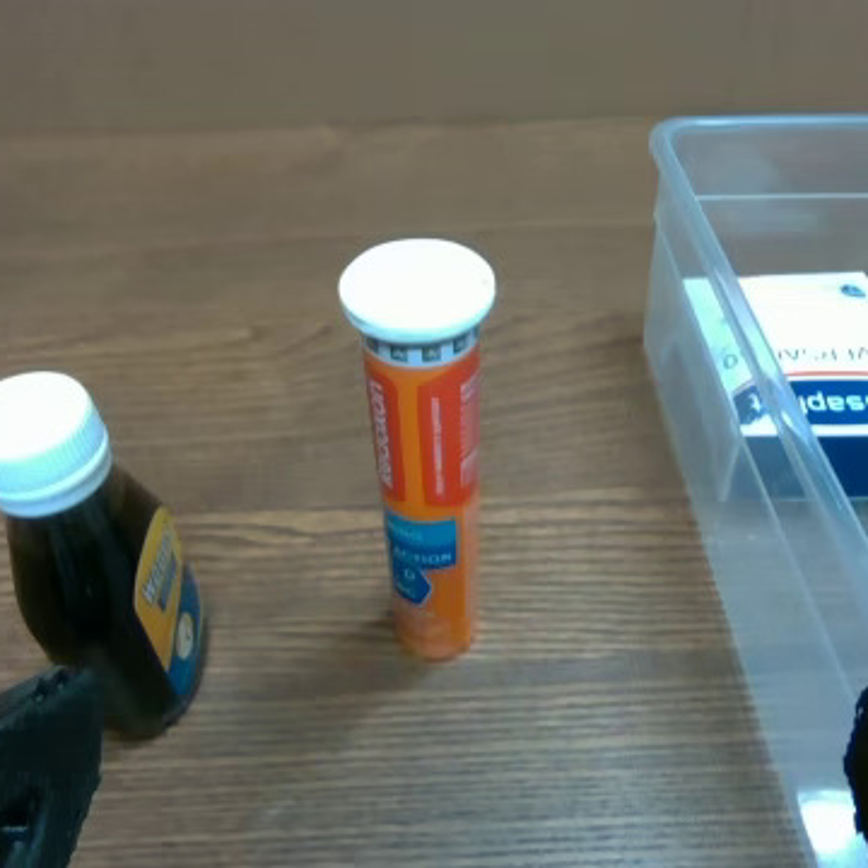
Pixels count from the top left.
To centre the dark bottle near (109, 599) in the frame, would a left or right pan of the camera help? left
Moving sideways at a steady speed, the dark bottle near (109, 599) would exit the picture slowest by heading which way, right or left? right
